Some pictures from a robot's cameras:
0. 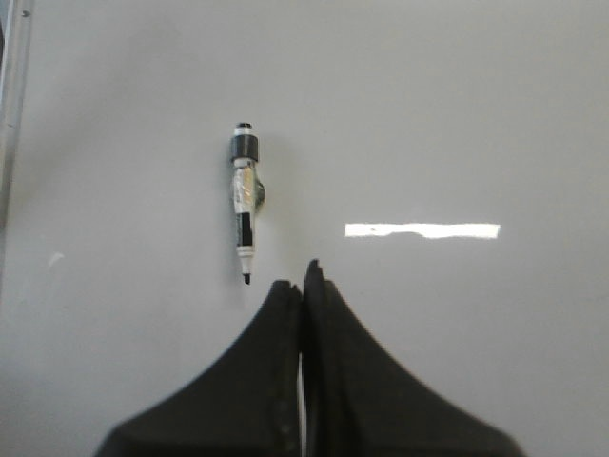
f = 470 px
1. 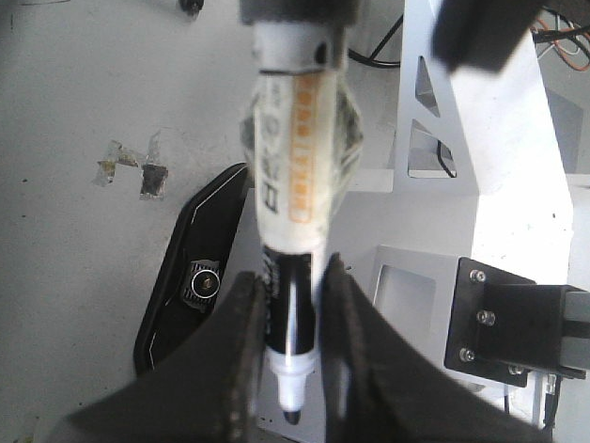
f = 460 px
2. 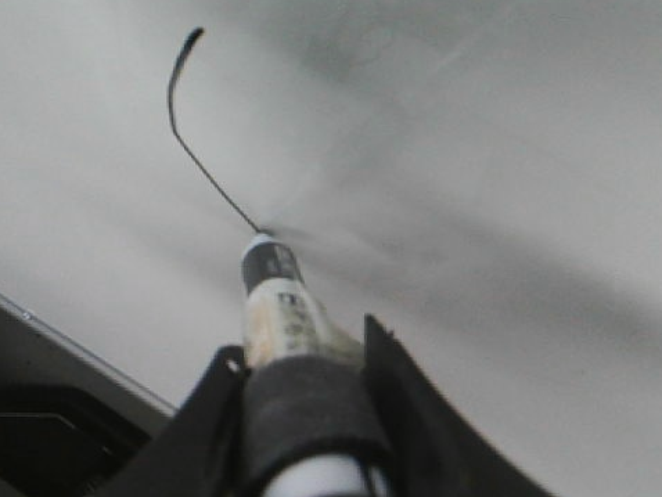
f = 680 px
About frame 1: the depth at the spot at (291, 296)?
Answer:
110 mm or so.
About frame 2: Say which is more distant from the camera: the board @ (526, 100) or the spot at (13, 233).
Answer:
The spot at (13, 233) is more distant.
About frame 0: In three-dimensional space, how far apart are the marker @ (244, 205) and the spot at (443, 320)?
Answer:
The distance is about 193 mm.
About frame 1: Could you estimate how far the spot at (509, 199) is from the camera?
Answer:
Close to 449 mm.
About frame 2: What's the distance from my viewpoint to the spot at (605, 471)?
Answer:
Roughly 211 mm.
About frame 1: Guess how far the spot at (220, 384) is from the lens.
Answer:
Somewhere near 70 mm.
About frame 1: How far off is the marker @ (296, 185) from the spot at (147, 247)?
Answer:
Looks like 896 mm.
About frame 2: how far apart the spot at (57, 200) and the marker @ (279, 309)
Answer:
~167 mm
